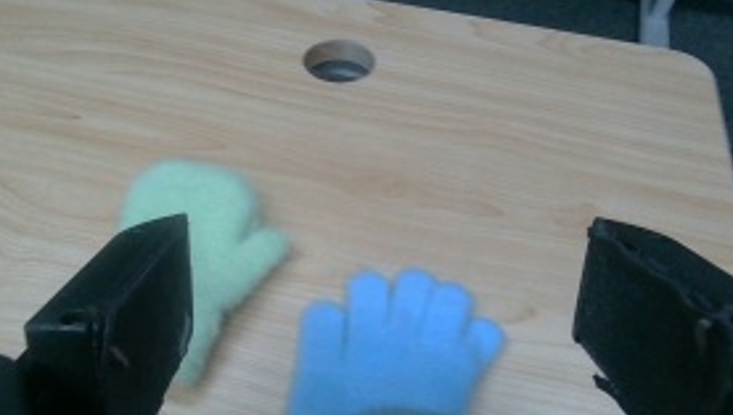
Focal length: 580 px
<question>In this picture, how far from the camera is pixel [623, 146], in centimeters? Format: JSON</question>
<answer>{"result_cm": 35.8}</answer>
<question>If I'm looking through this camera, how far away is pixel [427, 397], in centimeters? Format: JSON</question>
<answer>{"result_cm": 23.4}</answer>
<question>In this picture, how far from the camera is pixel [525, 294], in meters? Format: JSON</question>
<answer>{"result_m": 0.285}</answer>
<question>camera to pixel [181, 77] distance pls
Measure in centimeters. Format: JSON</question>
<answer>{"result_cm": 38.0}</answer>
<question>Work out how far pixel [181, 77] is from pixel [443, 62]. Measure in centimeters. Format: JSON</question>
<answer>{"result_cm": 17.9}</answer>
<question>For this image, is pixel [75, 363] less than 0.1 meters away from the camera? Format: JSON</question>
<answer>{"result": true}</answer>
